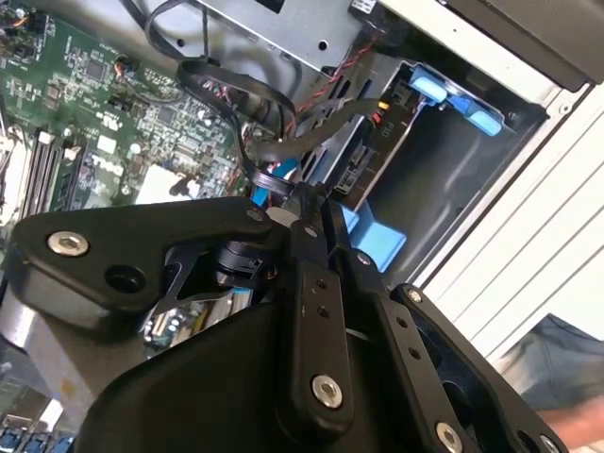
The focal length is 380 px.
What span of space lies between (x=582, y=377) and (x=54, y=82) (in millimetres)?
933

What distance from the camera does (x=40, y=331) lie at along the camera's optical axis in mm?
66

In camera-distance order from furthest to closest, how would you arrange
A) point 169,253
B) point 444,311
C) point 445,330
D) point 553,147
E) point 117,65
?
point 444,311 > point 553,147 > point 117,65 > point 445,330 > point 169,253

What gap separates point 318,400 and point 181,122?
284 mm

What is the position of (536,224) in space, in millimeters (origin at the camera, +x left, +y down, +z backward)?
(-241, -1, -379)

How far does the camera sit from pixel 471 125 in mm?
219

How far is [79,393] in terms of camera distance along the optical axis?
0.203 ft

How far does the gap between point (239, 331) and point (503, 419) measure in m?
0.061

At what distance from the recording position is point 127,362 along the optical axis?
0.067 m

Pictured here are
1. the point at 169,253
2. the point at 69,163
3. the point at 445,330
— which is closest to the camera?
the point at 169,253

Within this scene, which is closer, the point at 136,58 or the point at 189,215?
the point at 189,215

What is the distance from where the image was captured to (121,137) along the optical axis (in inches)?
12.16

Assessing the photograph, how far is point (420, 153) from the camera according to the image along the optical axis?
0.258 meters

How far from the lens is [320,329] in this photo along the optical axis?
8.0cm

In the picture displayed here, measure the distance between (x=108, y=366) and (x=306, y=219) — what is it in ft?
0.279

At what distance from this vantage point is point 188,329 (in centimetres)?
40.1

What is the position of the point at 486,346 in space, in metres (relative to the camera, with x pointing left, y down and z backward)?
(-0.233, 0.153, -0.466)

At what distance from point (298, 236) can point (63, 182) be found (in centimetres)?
27.8

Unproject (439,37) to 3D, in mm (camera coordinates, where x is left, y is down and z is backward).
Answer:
(-54, -73, -144)

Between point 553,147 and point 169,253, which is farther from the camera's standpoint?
point 553,147

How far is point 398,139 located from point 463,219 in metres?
0.053

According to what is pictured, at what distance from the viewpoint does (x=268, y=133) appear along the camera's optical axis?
0.310m

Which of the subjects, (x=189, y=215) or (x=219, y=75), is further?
(x=219, y=75)
